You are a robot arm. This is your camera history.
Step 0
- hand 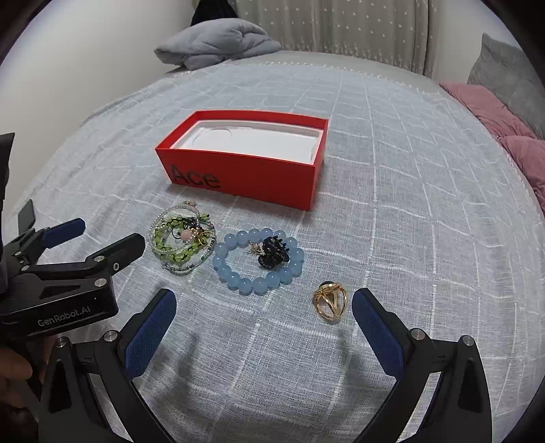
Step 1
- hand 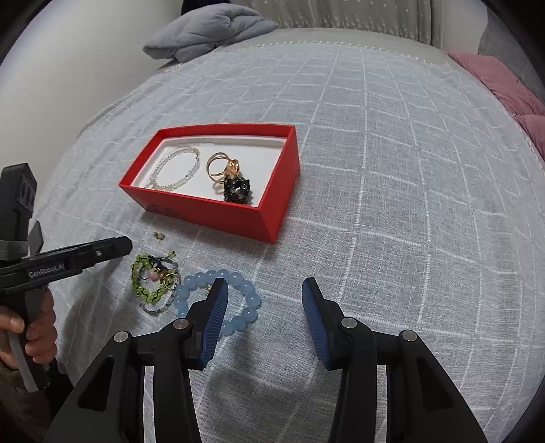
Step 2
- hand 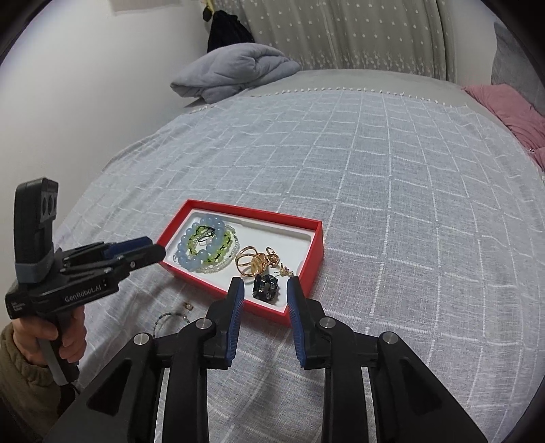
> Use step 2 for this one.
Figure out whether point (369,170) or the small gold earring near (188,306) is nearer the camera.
the small gold earring near (188,306)
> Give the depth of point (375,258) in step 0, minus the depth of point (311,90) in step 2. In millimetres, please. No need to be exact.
-511 mm
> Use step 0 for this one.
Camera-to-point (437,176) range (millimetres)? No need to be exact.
about 228 mm
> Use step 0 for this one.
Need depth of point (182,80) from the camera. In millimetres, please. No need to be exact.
about 649 mm
